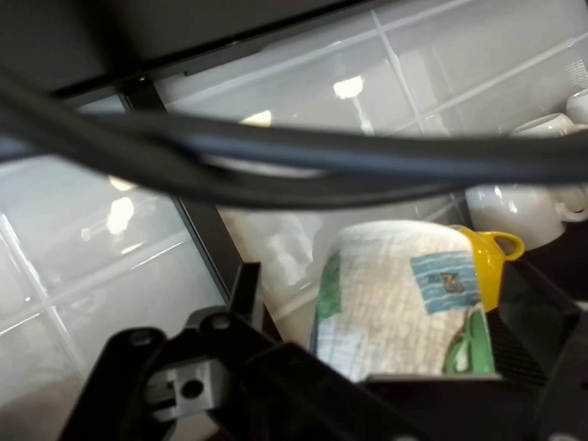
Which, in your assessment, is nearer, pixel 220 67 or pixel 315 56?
pixel 220 67

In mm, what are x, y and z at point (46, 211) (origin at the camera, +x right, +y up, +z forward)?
(-191, 7, 350)

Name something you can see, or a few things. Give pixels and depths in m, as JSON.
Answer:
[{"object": "yellow cup", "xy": [489, 273], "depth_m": 0.366}]

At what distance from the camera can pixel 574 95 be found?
21.98 inches

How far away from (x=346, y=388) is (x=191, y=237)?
0.320 metres

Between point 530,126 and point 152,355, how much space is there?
52.0cm

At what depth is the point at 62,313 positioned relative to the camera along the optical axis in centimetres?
35.0

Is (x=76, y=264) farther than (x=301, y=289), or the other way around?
(x=301, y=289)

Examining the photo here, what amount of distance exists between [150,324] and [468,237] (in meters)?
0.278

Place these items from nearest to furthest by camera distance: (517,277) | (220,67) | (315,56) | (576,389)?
(576,389), (517,277), (220,67), (315,56)

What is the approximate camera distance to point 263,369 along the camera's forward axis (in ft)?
0.295

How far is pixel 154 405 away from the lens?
0.342 ft

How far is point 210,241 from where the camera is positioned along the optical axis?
1.239 feet

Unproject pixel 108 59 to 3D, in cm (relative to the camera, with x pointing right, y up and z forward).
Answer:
(-12.5, 10.9, 30.6)

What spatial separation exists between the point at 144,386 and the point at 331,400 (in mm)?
39

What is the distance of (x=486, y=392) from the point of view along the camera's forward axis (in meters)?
0.091

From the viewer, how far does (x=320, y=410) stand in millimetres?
79

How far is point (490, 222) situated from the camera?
1.494ft
